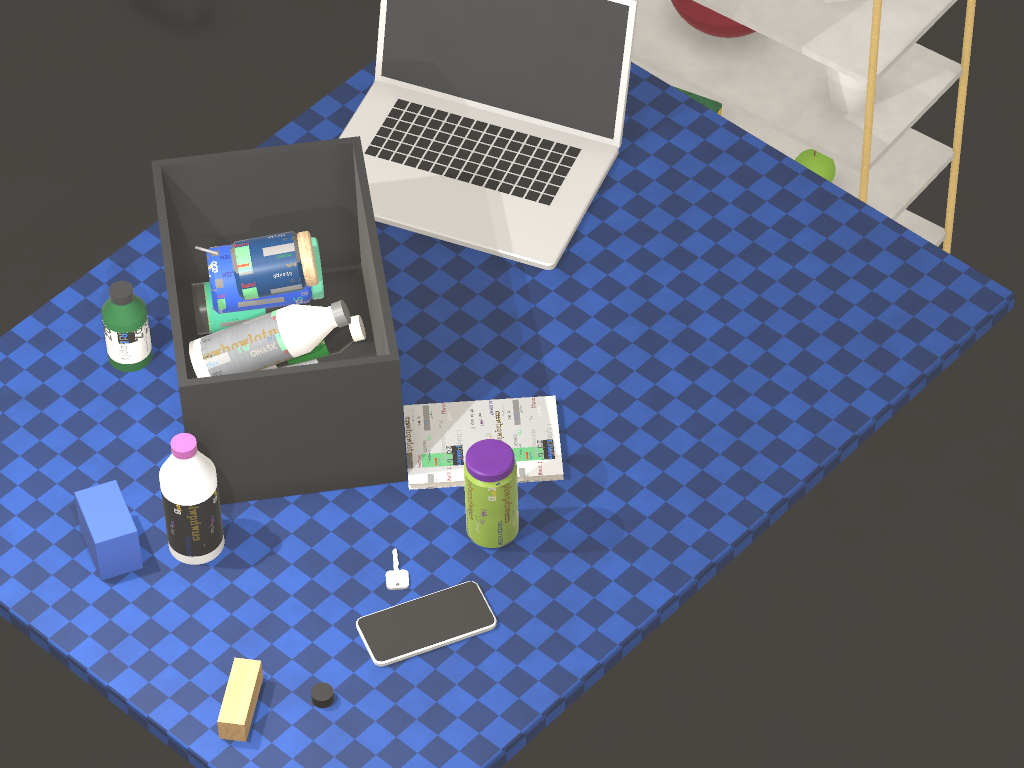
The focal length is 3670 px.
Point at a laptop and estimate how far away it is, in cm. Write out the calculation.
Position in the image: (495, 119)
Edge pixels: (375, 73), (620, 143)
Size in the image = √((620 − 375)² + (143 − 73)²) = 255 px
Actual size ≈ 35.2 cm
Distance from the camera = focal length × actual size / size in the image = 3670 × 35.2 / 255 = 506.6 cm
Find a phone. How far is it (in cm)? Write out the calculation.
Position in the image: (426, 623)
Edge pixels: (365, 644), (487, 603)
Size in the image = √((487 − 365)² + (644 − 603)²) = 129 px
Actual size ≈ 15.4 cm
Distance from the camera = focal length × actual size / size in the image = 3670 × 15.4 / 129 = 438.1 cm
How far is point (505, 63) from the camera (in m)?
4.829
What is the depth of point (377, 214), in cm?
475.2
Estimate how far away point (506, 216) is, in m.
4.745
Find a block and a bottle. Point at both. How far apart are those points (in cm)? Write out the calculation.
Block: at (240, 699), depth ≈ 420.7 cm
Bottle: at (126, 329), depth ≈ 453.4 cm
Gap in the image plane ≈ 46.0 cm
Depth gap = 453.4 − 420.7 = 32.7 cm
Distance = √(gap in the image plane² + depth gap²) = √(46.0² + 32.7²) = 56.4 cm
